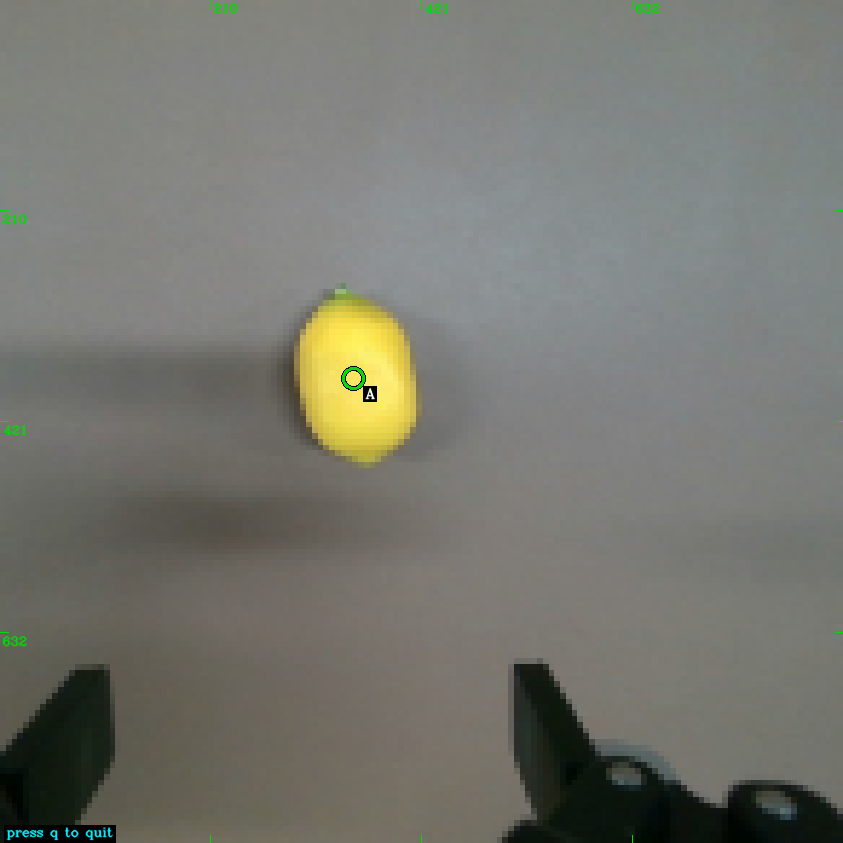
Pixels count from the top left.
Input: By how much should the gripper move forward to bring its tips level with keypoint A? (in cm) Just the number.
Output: 18.0
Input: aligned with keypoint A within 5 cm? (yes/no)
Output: No
